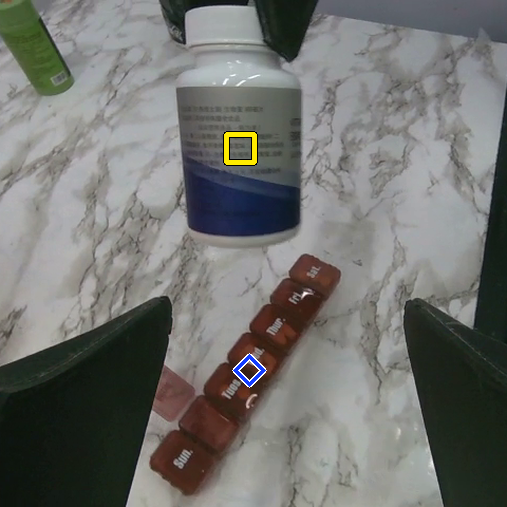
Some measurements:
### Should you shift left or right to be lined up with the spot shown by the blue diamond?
Left.

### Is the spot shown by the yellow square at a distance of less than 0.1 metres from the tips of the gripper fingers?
Yes.

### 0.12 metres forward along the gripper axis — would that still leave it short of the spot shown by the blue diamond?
No.

